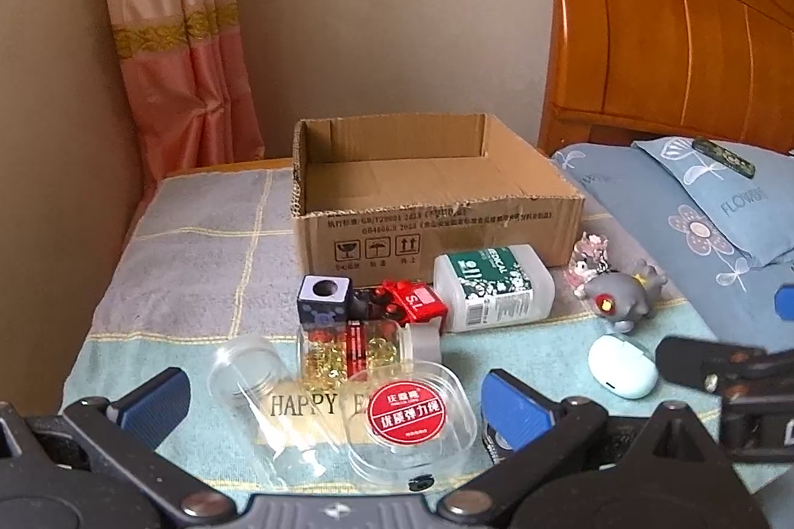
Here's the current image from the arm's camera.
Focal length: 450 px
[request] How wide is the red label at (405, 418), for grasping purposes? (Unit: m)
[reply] I'd say 0.05 metres.
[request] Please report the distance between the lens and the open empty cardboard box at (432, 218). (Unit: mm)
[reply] 345 millimetres or so.
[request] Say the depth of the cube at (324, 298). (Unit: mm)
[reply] The depth is 309 millimetres.
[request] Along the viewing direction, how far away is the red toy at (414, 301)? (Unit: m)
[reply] I'd say 0.33 metres.
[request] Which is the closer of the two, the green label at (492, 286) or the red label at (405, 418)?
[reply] Going with the red label.
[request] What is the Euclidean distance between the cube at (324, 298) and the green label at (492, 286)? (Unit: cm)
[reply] Roughly 13 centimetres.
